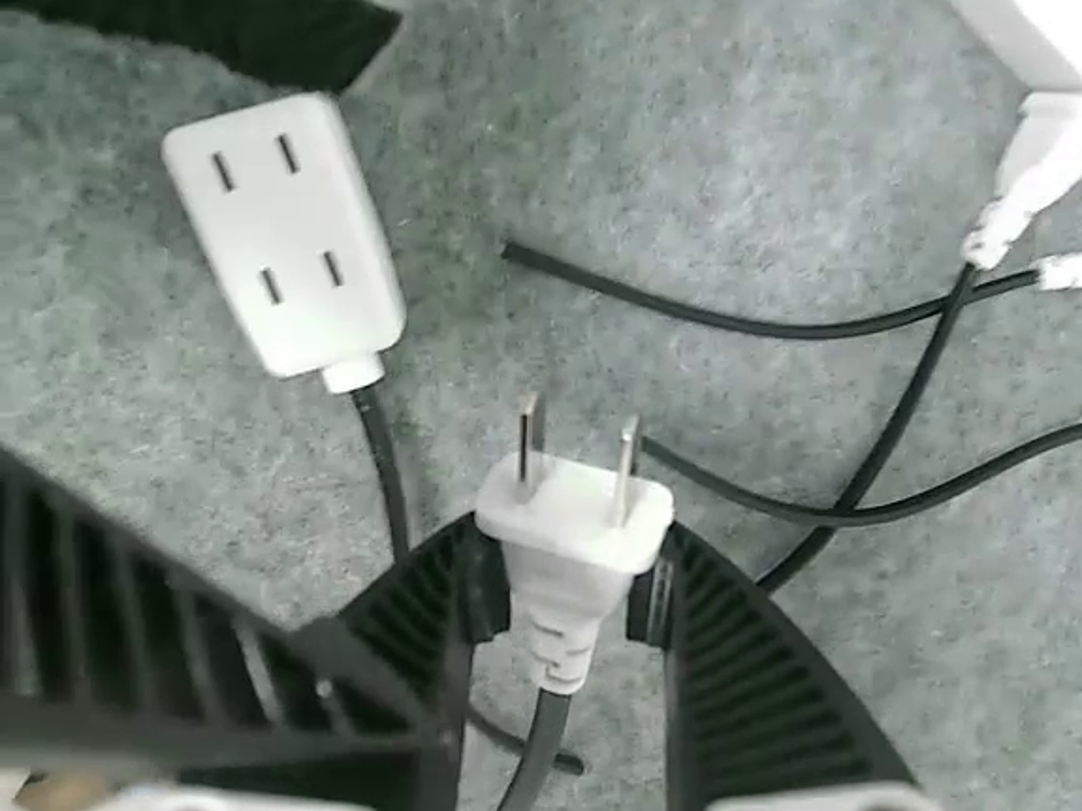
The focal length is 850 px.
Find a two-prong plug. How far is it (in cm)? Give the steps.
Position in the image: (569, 516)
Edge pixels: (478, 497), (633, 577)
Span in pixels = sqrt((633 - 478)^2 + (577 - 497)^2) = 174 px
Physical span: about 2.3 cm
Depth = focal length * physical span / span in pixels = 850 * 2.3 / 174 = 11.2 cm
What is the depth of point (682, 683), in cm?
9.4
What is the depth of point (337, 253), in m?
0.16
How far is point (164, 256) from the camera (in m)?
0.17
